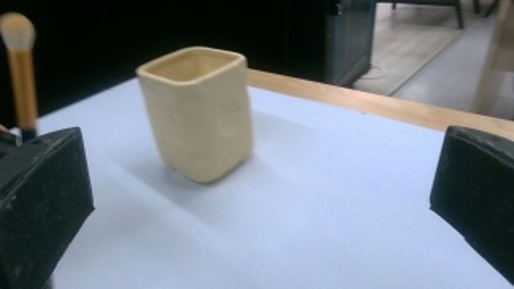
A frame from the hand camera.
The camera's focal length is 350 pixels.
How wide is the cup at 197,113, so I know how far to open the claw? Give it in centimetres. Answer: 9.7 cm
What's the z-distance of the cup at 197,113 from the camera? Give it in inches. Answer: 11.7 in
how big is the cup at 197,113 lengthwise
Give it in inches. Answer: 5.4 in
